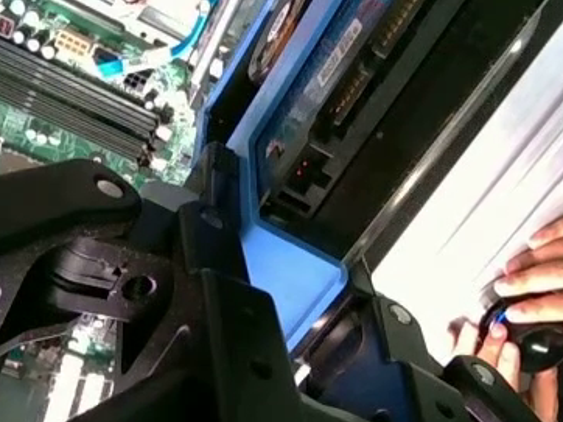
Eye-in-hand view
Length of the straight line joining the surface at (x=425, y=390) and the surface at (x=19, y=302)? About 2.7 inches.
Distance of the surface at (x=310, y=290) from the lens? Close to 5.4 inches.
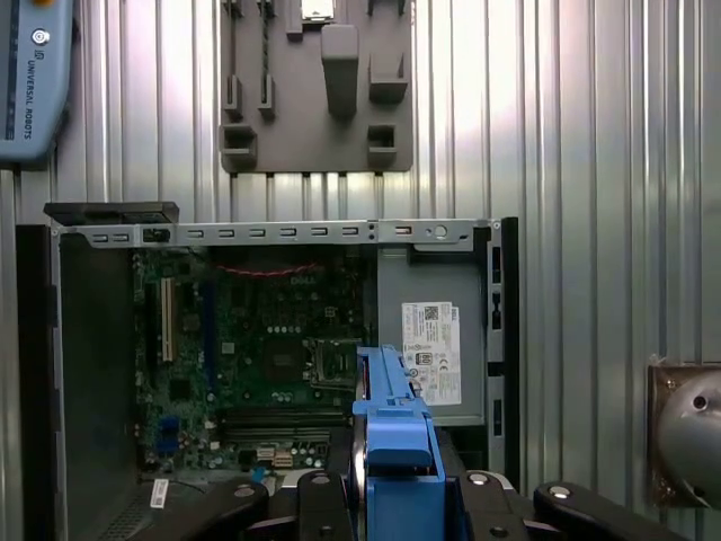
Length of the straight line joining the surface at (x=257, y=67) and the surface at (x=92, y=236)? About 10.6 inches.
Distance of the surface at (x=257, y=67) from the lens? Close to 18.9 inches.
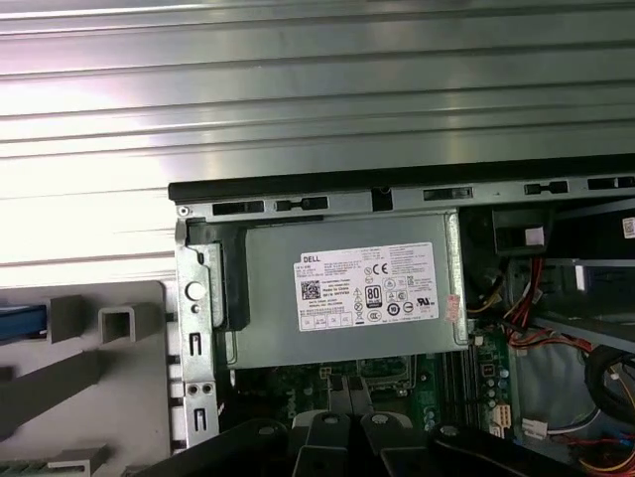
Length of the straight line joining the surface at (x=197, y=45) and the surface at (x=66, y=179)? About 7.2 inches.
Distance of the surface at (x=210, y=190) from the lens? Close to 8.1 inches.
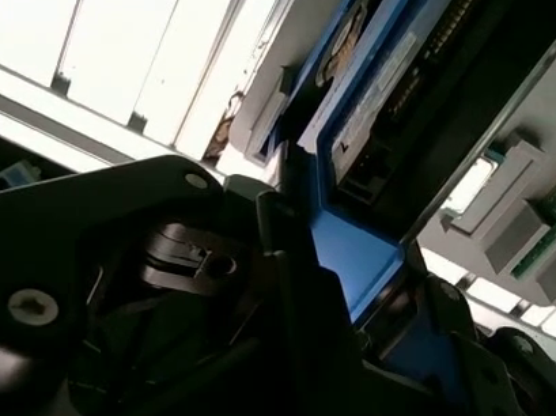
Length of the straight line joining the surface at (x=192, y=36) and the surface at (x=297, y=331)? About 8.0 inches.
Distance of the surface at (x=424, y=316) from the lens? Close to 4.5 inches.
